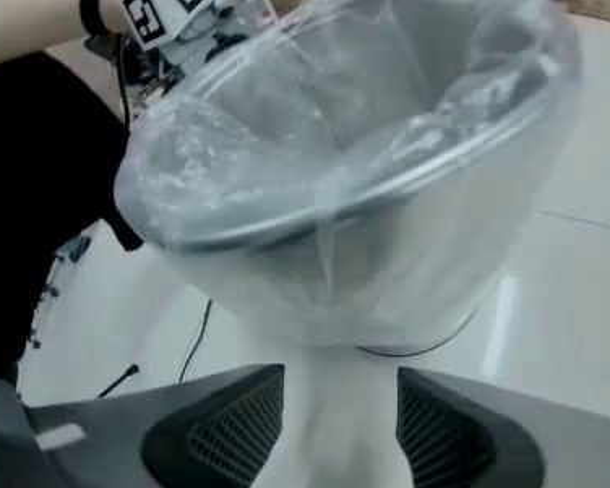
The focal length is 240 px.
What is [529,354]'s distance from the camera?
0.203m

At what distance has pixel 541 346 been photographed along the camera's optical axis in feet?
0.652

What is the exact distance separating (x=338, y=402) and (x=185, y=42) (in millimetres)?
463

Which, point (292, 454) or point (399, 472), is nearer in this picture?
point (399, 472)

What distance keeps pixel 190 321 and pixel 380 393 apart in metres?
0.366

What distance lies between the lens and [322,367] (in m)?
0.332

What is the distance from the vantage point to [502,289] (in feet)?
0.843

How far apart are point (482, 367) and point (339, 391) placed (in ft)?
0.622

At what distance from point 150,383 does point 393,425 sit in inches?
18.90

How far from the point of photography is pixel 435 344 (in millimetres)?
269

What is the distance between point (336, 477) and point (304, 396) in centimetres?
12.0

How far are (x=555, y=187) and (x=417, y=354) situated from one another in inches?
14.05

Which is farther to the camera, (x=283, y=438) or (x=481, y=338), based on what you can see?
(x=283, y=438)

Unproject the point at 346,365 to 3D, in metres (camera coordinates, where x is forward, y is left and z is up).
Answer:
(0.316, -0.055, -0.171)

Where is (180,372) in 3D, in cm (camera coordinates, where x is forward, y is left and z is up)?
(41.4, 24.0, -23.8)

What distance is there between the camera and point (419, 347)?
0.904 ft

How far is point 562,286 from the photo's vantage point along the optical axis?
8.38 inches

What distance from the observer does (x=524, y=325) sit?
221 mm

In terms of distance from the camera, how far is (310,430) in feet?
0.952

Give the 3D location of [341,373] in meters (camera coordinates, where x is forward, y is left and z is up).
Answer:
(0.313, -0.047, -0.182)
